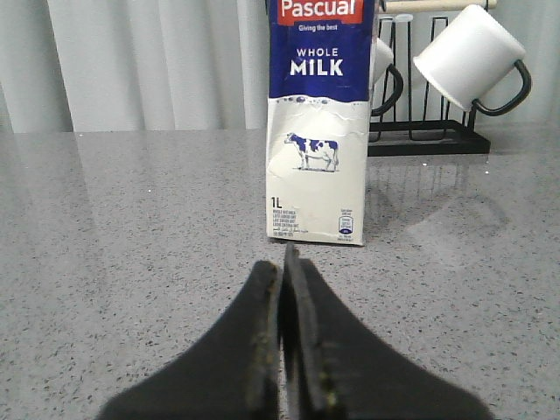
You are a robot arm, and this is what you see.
(1) Guess how far the spot at pixel (x=191, y=142) is from the lens. Give it in centimeters.
Solution: 64cm
(2) What depth does the camera see the spot at pixel (x=534, y=389) at? Give it in centimeters.
Solution: 20cm
(3) Which is nearer to us in this shot, the spot at pixel (x=112, y=289) or the spot at pixel (x=507, y=64)?
Solution: the spot at pixel (x=112, y=289)
(4) how far behind the spot at pixel (x=444, y=306), depth-wise, is the spot at pixel (x=348, y=267)? Give it in centimeters.
Solution: 4cm
(5) Calculate the distance from the spot at pixel (x=348, y=267) to the spot at pixel (x=361, y=346). Give it in centimeters.
Solution: 24cm
